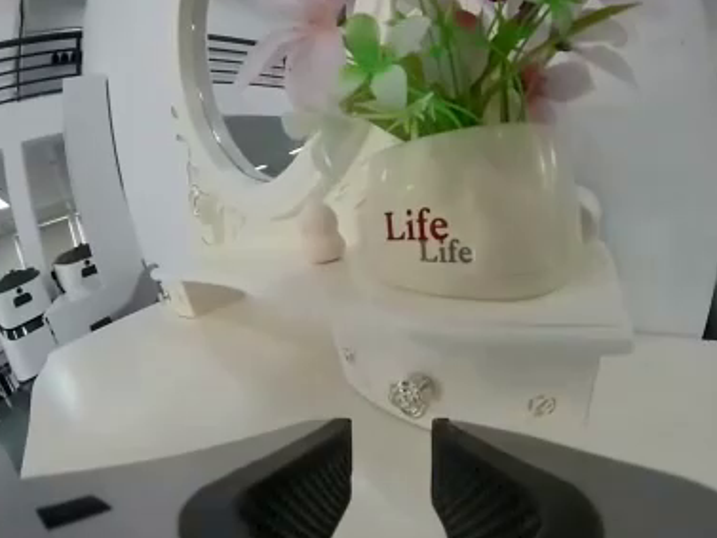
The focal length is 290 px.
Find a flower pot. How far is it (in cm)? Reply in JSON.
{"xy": [470, 211], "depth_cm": 11.4}
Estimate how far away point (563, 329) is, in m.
0.10
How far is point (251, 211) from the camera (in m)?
0.40
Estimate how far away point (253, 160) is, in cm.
42.1
